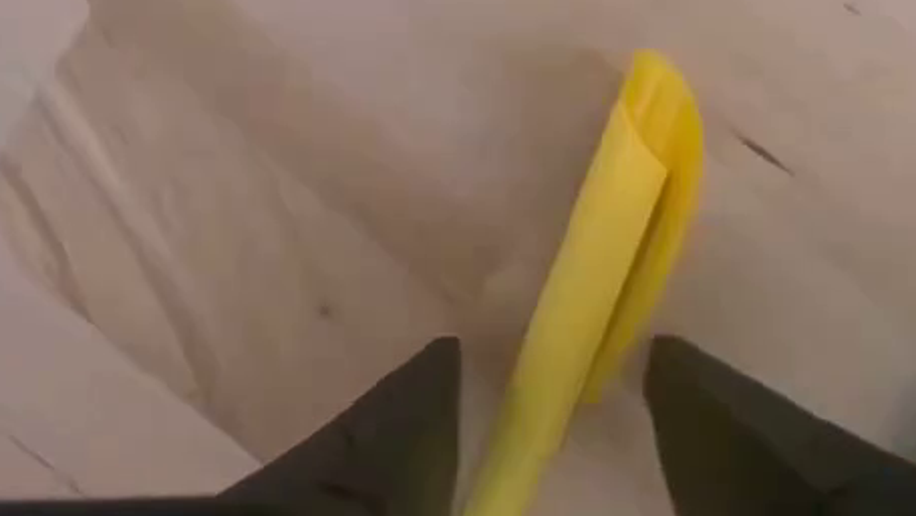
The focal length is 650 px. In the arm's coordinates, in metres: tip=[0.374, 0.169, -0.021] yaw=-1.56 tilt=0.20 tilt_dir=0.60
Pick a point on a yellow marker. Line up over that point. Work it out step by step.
Yellow marker: at (606, 271)
Going straight down, the gripper lands at: (562, 364)
Offset right in the picture ≈ 0.006 m
Offset up in the picture ≈ 0.020 m
Picture right, in the arm's axes = (cos(yaw), sin(yaw)) = (cos(-1.56), sin(-1.56)) = (0.011, -1.000)
Picture up, in the arm's axes = (-sin(yaw), cos(yaw)) = (1.000, 0.011)
Move = offset right × picture right + offset up × picture up = 0.006 × (0.011, -1.000) + 0.020 × (1.000, 0.011) = (0.020, -0.006) m
New position = tip + move = (0.374, 0.169) + (0.020, -0.006) = (0.394, 0.163) m
Length of the move = √(0.020² + (-0.006)²) = 0.021 m
Already lined up (within 0.02 m)? 0.021 ≥ 0.02, so no
